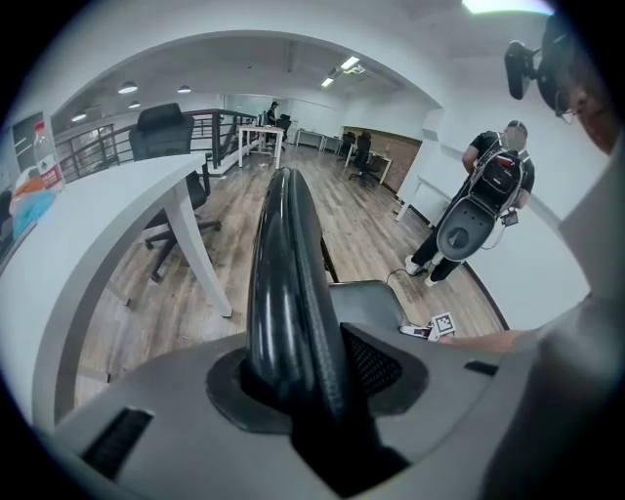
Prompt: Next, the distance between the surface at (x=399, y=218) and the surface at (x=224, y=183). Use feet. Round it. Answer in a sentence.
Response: The segment joining the surface at (x=399, y=218) and the surface at (x=224, y=183) has a length of 9 ft.

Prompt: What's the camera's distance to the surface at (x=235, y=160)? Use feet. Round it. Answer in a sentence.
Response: Measured from the camera, the surface at (x=235, y=160) is 8 ft away.

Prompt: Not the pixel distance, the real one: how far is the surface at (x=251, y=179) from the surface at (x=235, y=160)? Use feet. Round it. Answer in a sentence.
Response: Going straight from the surface at (x=251, y=179) to the surface at (x=235, y=160) covers 3 ft.

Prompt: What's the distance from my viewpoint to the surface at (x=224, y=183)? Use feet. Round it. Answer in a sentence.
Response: The camera is separated from the surface at (x=224, y=183) by 6 ft.

